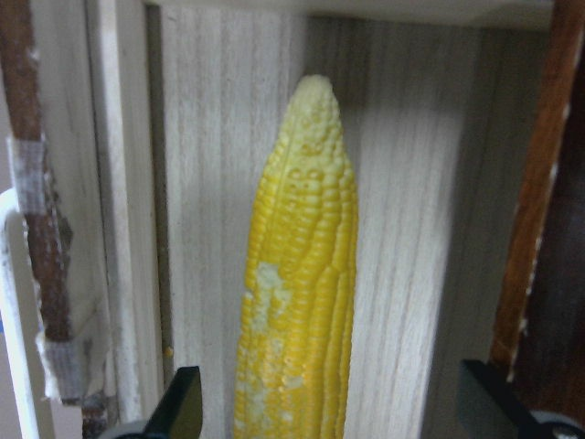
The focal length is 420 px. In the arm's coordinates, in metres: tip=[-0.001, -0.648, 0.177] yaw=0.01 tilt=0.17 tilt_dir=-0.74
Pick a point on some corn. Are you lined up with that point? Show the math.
Corn: pixel (297, 304)
Where the gripper would land: (327, 373)
Gap right in the picture ~ -0.014 m
Gap up in the picture ~ 0.036 m
Picture right, in the arm's axes = (cos(yaw), sin(yaw)) = (cos(0.01), sin(0.01)) = (1.000, 0.010)
Picture up, in the arm's axes = (-sin(yaw), cos(yaw)) = (-0.010, 1.000)
Move = gap right * picture right + gap up * picture up = -0.014 * (1.000, 0.010) + 0.036 * (-0.010, 1.000) = (-0.014, 0.036) m
Goal = tip + move = (-0.001, -0.648) + (-0.014, 0.036) = (-0.015, -0.612) m
Length of the move = sqrt((-0.014)**2 + 0.036**2) = 0.039 m
Lined up (within 0.02 m)? 0.039 >= 0.02, so no
